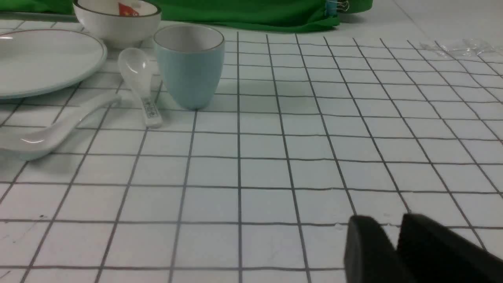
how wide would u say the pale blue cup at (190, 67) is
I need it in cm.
about 7 cm
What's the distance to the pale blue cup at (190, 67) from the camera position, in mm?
about 366 mm
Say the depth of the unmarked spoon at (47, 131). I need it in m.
about 0.36 m
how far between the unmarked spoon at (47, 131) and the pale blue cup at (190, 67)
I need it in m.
about 0.16 m
